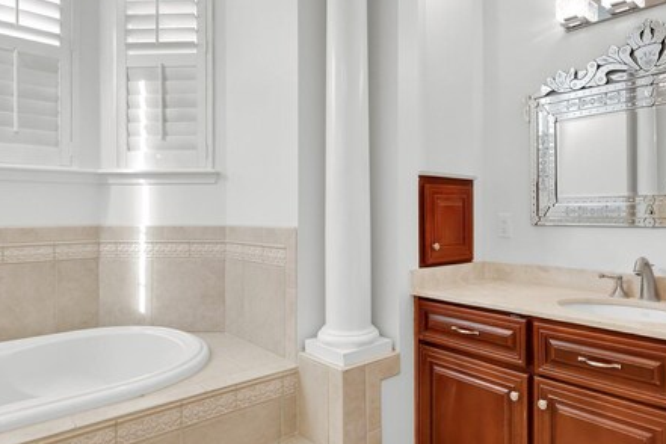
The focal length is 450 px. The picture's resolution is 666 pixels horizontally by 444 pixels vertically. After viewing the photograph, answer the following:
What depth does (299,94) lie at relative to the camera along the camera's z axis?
2092 millimetres

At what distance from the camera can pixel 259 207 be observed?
243 centimetres

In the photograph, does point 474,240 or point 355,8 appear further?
point 474,240

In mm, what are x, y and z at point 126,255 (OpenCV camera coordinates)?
(-1191, 194, 2732)

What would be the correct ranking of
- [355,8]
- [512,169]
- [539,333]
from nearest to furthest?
1. [539,333]
2. [355,8]
3. [512,169]

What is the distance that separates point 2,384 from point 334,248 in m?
1.65

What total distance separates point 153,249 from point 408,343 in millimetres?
1588

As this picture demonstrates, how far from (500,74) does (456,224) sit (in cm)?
88

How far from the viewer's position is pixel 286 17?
216cm

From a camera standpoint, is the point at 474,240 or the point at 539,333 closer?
the point at 539,333

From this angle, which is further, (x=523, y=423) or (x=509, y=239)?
(x=509, y=239)

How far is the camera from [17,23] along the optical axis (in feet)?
8.00

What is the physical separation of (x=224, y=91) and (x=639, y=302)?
7.83 ft

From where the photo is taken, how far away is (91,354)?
2475mm

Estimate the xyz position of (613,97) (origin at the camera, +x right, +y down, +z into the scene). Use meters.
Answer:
(1.30, -0.57, 1.94)

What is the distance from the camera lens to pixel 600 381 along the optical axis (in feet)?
4.74

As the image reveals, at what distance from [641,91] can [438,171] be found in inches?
38.0

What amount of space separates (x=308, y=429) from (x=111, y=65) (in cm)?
226

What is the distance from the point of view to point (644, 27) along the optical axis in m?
1.82

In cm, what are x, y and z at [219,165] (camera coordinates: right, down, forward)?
(-66, -34, 270)

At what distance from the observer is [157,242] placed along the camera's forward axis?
8.94 ft

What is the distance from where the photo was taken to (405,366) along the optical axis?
2074 millimetres

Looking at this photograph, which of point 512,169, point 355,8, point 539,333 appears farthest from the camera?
point 512,169
